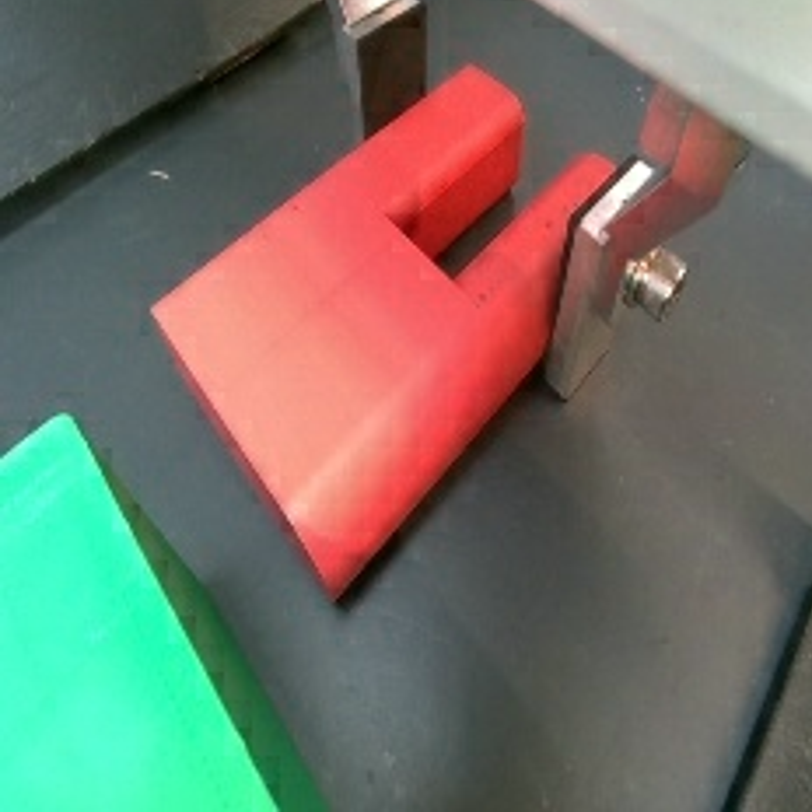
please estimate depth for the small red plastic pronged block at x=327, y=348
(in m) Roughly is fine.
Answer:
0.11 m
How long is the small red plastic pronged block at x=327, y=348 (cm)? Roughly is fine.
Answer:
11 cm
